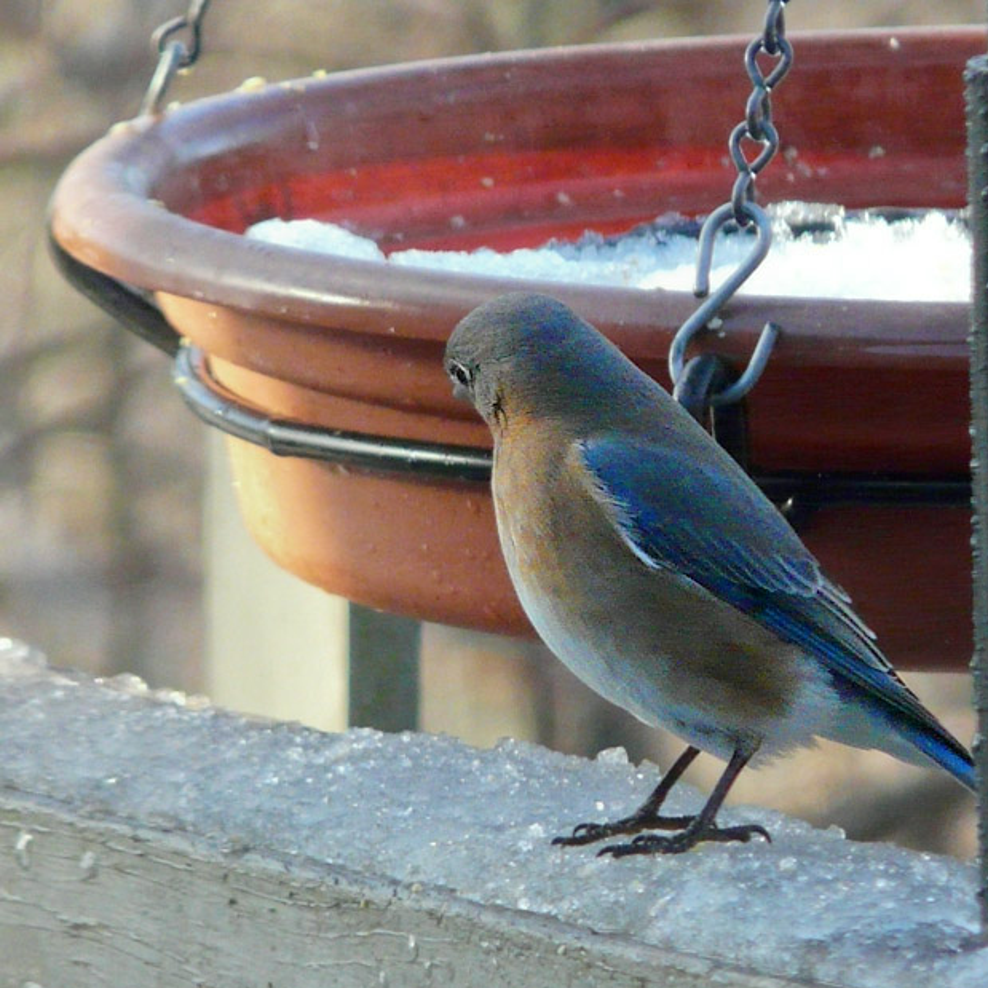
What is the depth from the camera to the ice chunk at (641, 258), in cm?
450.9
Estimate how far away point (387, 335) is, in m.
4.45
